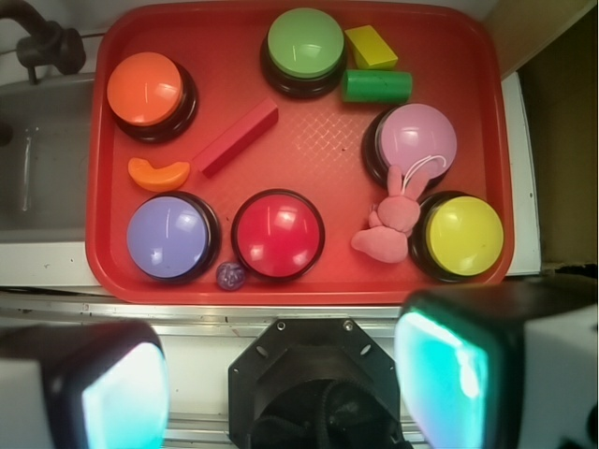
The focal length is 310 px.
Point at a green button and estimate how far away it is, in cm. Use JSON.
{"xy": [304, 35], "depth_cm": 27.7}
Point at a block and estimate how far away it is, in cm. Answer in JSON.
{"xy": [372, 55], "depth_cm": 28.9}
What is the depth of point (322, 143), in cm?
30.3
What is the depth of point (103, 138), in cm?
29.3
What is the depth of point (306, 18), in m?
0.280
